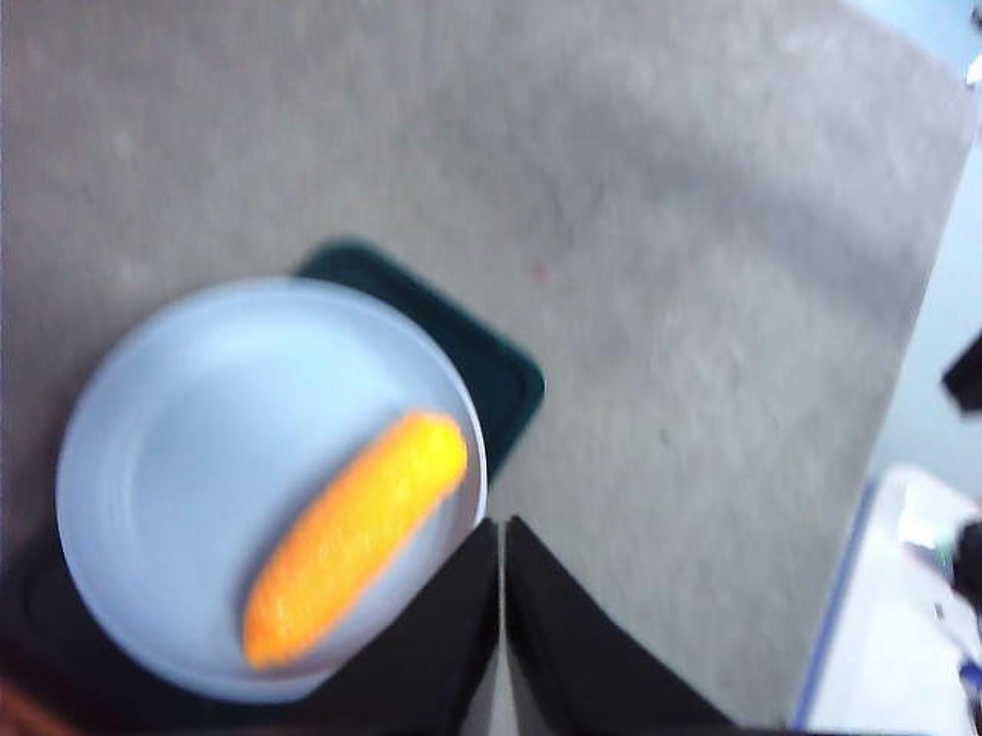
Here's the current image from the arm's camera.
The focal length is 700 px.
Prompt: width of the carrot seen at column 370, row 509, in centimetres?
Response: ~4.8 cm.

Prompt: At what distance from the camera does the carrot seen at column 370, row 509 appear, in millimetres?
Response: ~336 mm.

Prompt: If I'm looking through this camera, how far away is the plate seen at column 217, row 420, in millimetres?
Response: ~380 mm.

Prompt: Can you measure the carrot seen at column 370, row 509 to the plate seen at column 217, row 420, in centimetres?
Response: ~10.9 cm.

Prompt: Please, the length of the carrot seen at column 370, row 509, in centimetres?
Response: ~14.6 cm.

